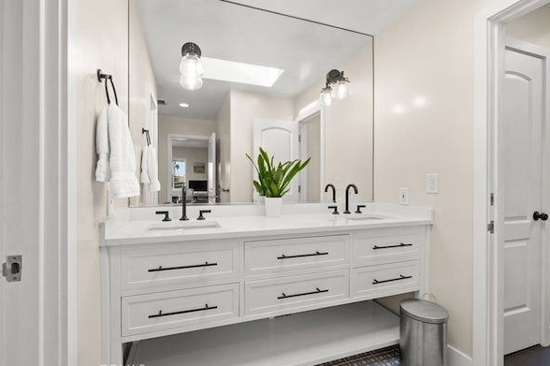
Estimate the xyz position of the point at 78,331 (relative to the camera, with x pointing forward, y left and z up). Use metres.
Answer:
(0.82, 0.62, -0.47)

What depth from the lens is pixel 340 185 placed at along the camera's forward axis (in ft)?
7.20

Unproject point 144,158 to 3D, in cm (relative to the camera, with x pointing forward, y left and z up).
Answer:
(166, 84, 16)

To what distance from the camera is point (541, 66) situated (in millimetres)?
1769

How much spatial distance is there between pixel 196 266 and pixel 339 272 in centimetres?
78

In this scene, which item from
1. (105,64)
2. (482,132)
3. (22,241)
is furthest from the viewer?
(482,132)

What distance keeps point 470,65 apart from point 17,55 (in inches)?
78.4

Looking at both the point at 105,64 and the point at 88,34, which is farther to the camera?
the point at 105,64

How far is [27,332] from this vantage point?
0.68 meters

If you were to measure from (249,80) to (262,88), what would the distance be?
115 millimetres

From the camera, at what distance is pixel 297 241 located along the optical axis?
138cm

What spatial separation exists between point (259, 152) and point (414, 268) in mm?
1331

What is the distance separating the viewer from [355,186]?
2.19 meters

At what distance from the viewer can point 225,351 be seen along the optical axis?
4.75 ft

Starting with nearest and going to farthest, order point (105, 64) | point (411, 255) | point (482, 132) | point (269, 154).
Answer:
point (105, 64) → point (482, 132) → point (411, 255) → point (269, 154)

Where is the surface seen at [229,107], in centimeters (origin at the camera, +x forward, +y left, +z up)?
(193, 34, 57)

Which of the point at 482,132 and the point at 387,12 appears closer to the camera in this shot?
the point at 482,132

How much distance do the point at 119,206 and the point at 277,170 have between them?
1052 millimetres

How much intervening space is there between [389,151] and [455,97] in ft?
1.99

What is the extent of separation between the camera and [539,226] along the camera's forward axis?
5.86 ft

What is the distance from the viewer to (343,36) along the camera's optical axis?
85.5 inches

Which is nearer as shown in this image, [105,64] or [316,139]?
[105,64]

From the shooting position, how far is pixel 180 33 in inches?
70.0
